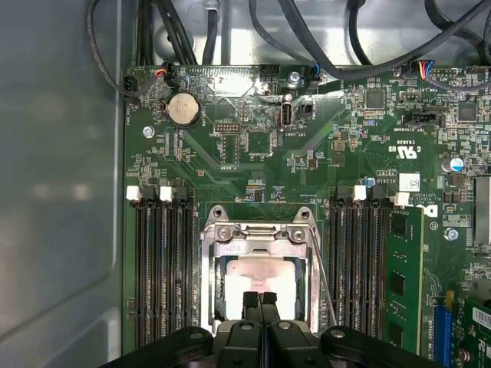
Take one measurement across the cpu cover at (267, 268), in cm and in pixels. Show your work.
Actual size ≈ 7.8 cm
Edges: (201, 268), (323, 269)
Size in the image = sqrt((323 - 201)^2 + (269 - 268)^2) = 122 px
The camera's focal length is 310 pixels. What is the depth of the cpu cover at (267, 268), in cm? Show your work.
Depth = focal length * actual size / size in the image = 310 * 7.8 / 122 = 19.8 cm
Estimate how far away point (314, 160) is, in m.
0.194
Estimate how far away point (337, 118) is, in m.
0.195
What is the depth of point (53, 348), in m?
0.137
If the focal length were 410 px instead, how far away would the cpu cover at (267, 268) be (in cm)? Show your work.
Depth = focal length * actual size / size in the image = 410 * 7.8 / 122 = 26.2 cm
